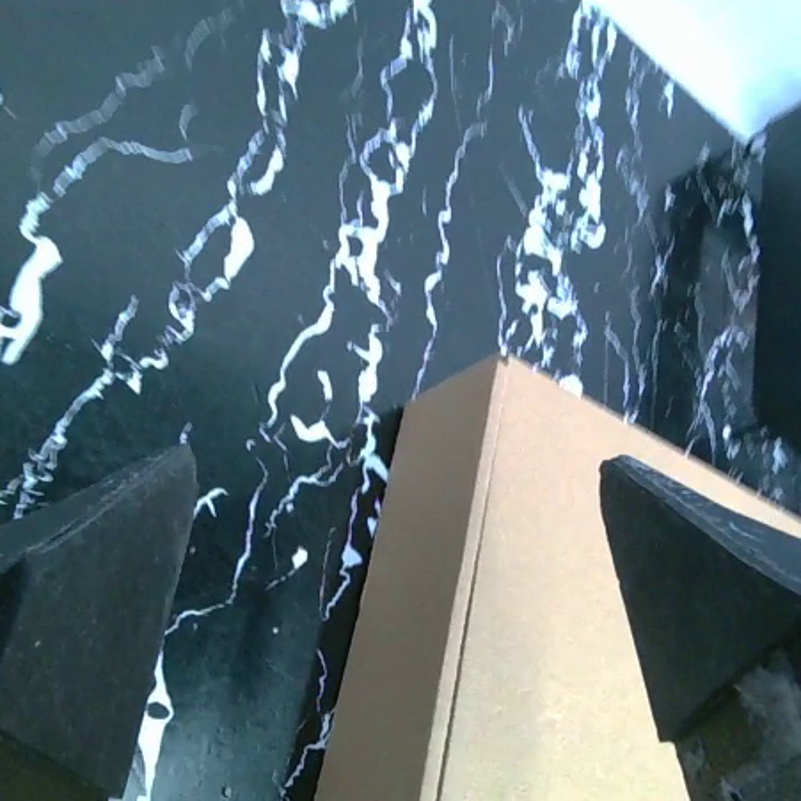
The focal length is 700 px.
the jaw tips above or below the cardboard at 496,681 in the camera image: Above.
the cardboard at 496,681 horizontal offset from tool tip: 2.8 cm right.
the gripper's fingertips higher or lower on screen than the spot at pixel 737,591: Higher.
